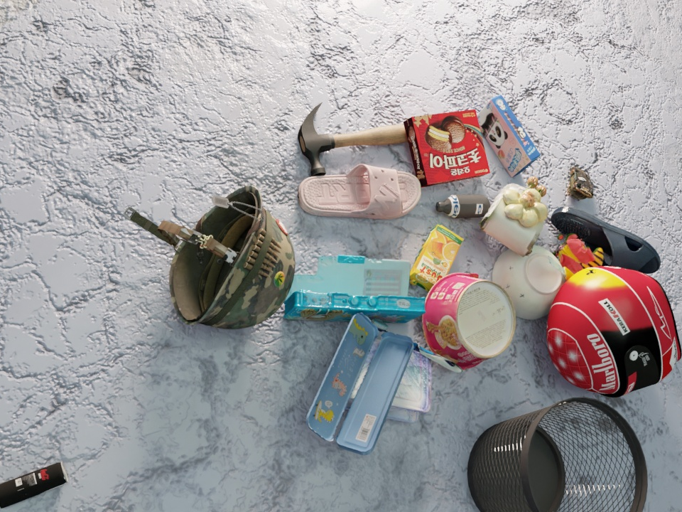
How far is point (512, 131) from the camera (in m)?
1.345
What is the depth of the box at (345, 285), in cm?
111.6
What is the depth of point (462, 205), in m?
1.262
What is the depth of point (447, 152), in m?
1.281
